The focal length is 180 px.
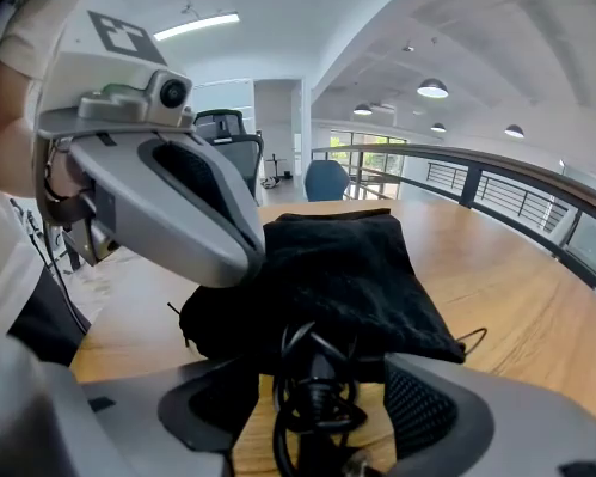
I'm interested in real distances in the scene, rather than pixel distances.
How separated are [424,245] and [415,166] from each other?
706.4 cm

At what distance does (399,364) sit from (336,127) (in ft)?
20.503

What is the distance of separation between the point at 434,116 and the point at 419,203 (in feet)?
21.421

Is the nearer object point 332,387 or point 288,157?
point 332,387

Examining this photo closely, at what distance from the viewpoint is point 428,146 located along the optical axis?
0.814 metres

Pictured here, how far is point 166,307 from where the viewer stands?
180mm

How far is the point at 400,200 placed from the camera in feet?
1.817

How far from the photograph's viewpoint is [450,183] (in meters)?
4.960

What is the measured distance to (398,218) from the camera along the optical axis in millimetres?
400

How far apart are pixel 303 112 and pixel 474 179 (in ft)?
10.803

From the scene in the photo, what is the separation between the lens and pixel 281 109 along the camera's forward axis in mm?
4263

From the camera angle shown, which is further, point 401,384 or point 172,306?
point 172,306

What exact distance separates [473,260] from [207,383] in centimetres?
38.4

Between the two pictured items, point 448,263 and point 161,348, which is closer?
point 161,348

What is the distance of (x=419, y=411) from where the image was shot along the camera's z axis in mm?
47

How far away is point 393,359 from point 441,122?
7.314m

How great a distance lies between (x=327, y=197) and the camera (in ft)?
5.331

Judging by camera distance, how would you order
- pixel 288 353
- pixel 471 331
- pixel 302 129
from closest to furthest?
1. pixel 288 353
2. pixel 471 331
3. pixel 302 129

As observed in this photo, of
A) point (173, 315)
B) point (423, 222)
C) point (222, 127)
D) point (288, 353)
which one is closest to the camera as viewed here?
point (288, 353)

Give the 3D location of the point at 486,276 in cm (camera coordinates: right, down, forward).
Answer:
(28.9, 4.9, 18.6)

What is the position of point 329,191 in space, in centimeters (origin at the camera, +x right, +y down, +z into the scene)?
(27.7, -42.9, 162.0)

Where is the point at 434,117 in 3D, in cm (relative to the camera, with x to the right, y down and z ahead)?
(409.5, -398.5, 429.4)

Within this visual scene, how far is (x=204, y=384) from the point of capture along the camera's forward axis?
0.060 metres
